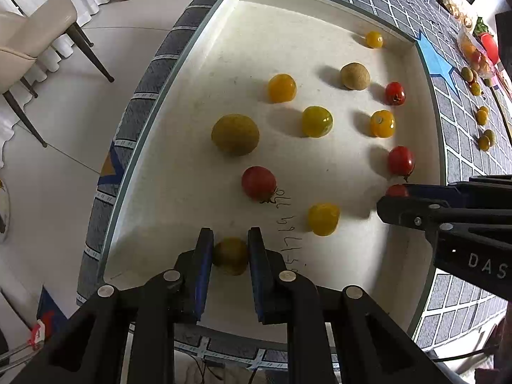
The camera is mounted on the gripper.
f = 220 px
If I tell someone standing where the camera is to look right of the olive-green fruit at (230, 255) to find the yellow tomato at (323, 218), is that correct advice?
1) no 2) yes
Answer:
2
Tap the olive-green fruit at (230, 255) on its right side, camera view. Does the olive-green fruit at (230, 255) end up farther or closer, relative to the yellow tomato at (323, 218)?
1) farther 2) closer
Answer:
1
